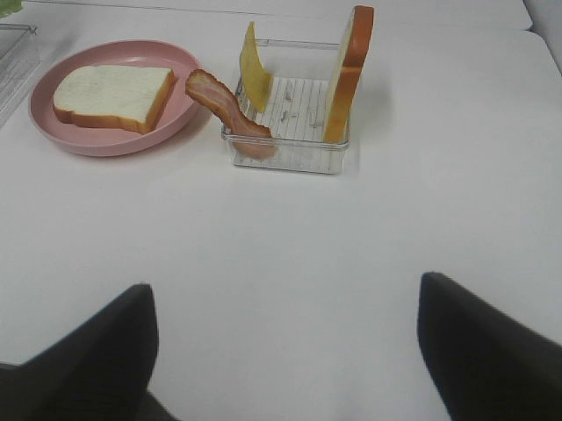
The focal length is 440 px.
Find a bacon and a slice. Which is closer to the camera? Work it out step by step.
Bacon: pixel (204, 88), depth: about 44.7 cm
Slice: pixel (106, 96), depth: about 52.5 cm
Compare the depths: 44.7 < 52.5
Closer: bacon
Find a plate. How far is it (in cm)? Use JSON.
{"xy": [94, 142], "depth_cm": 50.8}
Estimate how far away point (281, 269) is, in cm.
40.2
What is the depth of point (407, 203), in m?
0.450
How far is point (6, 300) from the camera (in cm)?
38.8
